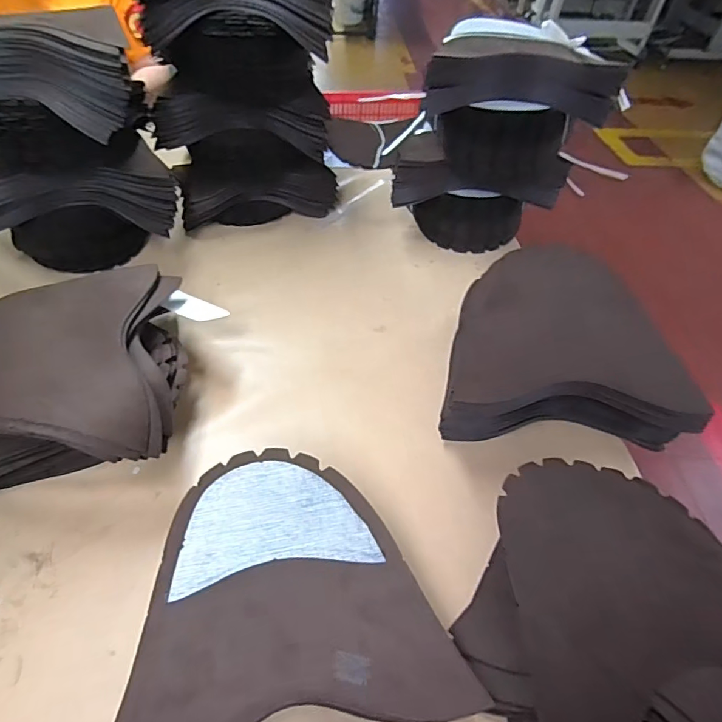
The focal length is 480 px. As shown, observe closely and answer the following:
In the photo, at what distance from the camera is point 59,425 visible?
396mm

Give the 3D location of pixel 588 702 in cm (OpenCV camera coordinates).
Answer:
(16.6, 25.2, 38.4)

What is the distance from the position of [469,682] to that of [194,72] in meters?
0.77

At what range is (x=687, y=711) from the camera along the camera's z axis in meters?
0.38

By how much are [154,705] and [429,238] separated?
0.70m

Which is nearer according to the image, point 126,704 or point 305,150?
point 126,704

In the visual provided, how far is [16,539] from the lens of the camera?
0.43 meters

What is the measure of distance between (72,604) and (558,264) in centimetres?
60.5

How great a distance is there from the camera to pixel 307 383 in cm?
60.4

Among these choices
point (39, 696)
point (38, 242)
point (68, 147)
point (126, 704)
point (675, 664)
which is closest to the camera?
point (126, 704)

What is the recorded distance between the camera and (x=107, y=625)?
400 mm

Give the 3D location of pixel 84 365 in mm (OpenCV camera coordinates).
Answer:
(-267, 4, 439)

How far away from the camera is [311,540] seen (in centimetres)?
39.3

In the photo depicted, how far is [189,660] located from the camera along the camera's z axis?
33.6 centimetres

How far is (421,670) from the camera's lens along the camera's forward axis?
0.35 m

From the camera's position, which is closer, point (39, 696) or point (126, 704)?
point (126, 704)

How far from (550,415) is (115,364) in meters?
0.46

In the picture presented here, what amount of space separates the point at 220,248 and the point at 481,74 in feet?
1.48

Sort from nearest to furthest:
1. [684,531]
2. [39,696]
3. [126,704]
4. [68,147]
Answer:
[126,704], [39,696], [684,531], [68,147]

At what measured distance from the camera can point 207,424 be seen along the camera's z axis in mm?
545

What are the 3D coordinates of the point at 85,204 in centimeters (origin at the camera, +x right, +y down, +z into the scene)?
(-38.2, -21.6, 62.4)

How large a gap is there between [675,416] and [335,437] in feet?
1.13

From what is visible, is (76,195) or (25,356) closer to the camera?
(25,356)
